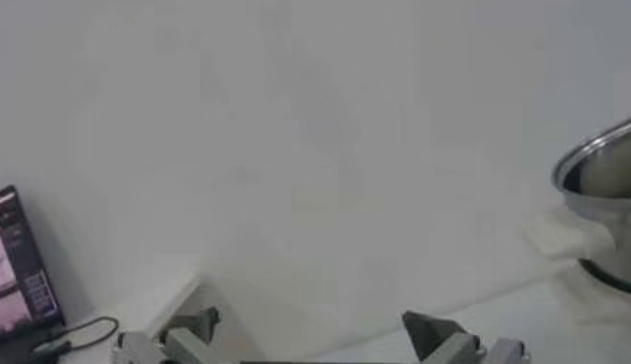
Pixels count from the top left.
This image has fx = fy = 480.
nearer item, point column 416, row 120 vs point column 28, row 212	Point column 416, row 120
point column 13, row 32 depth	79.1 centimeters
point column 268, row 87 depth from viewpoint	72.8 centimeters
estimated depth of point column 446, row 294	72.0 centimeters
